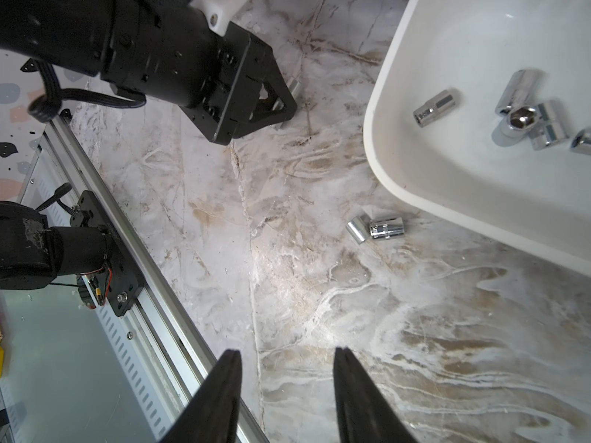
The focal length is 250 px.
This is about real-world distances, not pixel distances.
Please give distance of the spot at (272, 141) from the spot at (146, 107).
Approximately 8.9 inches.

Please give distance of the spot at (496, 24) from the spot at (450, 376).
Approximately 9.8 inches.

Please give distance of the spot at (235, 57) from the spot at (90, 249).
Approximately 13.4 inches.

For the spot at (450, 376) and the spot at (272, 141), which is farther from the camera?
The spot at (272, 141).

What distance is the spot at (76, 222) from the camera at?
Approximately 15.5 inches.

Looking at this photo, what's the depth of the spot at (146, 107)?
Approximately 14.1 inches.

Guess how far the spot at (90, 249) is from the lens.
Approximately 13.3 inches.

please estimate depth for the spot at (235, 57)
Approximately 5.8 inches.

